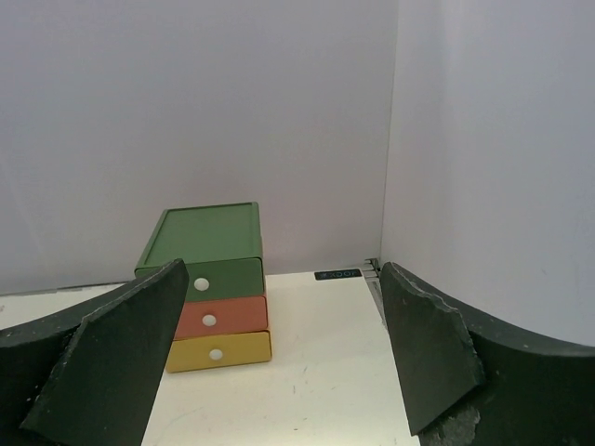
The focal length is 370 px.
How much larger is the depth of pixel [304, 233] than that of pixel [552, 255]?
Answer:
Depth difference is 21.3 inches.
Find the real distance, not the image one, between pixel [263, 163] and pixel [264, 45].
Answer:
Roughly 9.3 inches.
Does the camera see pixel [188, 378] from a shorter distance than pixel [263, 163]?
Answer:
Yes.
